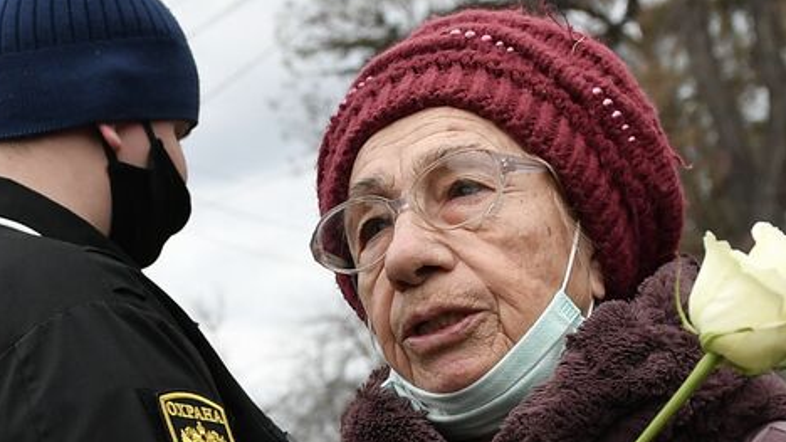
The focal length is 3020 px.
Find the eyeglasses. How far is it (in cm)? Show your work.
Pixel: (429, 199)
Opposite edges: (313, 252), (538, 160)
Span in the image = √((538 - 313)² + (252 - 160)²) = 243 px
True span ≈ 14.6 cm
Distance from the camera = focal length × true span / span in the image = 3020 × 14.6 / 243 = 181.4 cm
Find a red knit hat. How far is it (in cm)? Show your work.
Pixel: (541, 118)
Opposite edges: (372, 61), (682, 199)
Span in the image = √((682 - 372)² + (199 - 61)²) = 339 px
True span ≈ 20.5 cm
Distance from the camera = focal length × true span / span in the image = 3020 × 20.5 / 339 = 182.6 cm
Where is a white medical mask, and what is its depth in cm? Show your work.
Pixel: (506, 370)
Opposite edges: (435, 426), (595, 301)
Span in the image = √((595 - 435)² + (426 - 301)²) = 203 px
True span ≈ 11.7 cm
Distance from the camera = focal length × true span / span in the image = 3020 × 11.7 / 203 = 174.1 cm
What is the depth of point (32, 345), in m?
1.873
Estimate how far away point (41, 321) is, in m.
1.885
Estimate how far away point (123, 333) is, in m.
1.895
